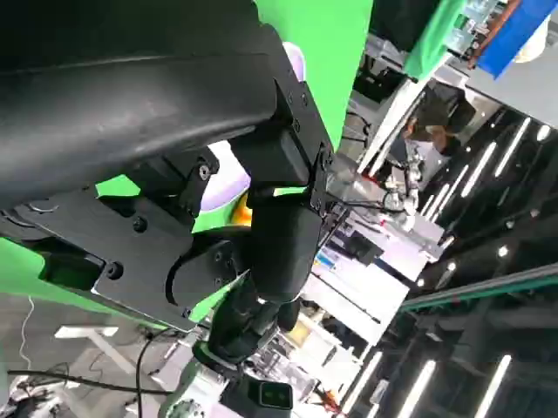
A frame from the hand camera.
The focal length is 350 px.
Prompt: How far would I have to move to get from the spot at (353, 16) to the spot at (469, 343) in a straight line? Use cm.
Response: About 464 cm

Prompt: What distance separates the spot at (471, 231) from the camera? Use cm.
Response: About 554 cm

Prompt: Checking: how far is the spot at (353, 16) from my camera right now? Use cm.
Response: About 51 cm

Prompt: Which is nearer in depth, the spot at (469, 244) or the spot at (469, 343)?
Response: The spot at (469, 343)

Prompt: Distance, the spot at (471, 231) to the spot at (469, 244)? Use cm.
Response: About 31 cm

Prompt: In this picture, how far from the camera is the spot at (441, 362)? Use cm.
Response: About 439 cm

